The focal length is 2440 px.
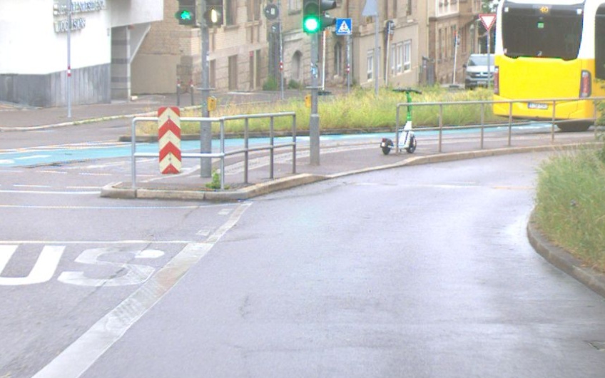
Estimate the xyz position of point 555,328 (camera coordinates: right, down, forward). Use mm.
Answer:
(1625, 892, 15719)

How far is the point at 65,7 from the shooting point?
71118mm

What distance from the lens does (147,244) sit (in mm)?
23081

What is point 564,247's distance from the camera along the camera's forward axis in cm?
2225

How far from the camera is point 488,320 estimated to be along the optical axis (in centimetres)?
1642

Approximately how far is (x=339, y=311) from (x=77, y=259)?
4844 mm

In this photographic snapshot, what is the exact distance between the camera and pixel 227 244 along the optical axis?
23.1m

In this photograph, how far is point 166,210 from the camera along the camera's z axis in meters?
27.9

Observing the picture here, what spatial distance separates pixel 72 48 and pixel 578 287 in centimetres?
5362

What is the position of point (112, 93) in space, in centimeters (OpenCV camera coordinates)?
(-588, -295, 7555)

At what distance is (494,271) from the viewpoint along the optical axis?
20.5 meters

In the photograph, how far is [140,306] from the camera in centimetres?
1719

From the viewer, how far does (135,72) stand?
79.8 meters

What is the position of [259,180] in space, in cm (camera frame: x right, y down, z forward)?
(-58, -11, 3266)
